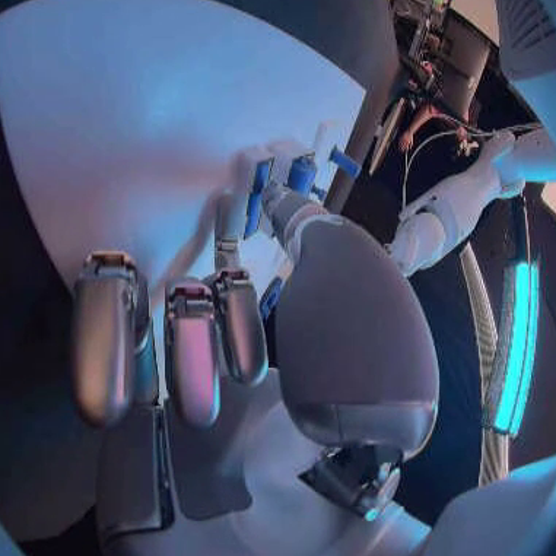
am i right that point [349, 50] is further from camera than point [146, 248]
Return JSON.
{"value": true}
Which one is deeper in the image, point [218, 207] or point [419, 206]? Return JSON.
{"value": "point [419, 206]"}
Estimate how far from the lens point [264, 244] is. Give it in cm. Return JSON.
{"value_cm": 22.5}
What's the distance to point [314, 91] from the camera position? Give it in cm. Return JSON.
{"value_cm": 13.6}
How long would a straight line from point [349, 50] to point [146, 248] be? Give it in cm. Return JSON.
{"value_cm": 23.5}
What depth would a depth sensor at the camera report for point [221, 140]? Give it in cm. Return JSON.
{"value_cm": 9.4}
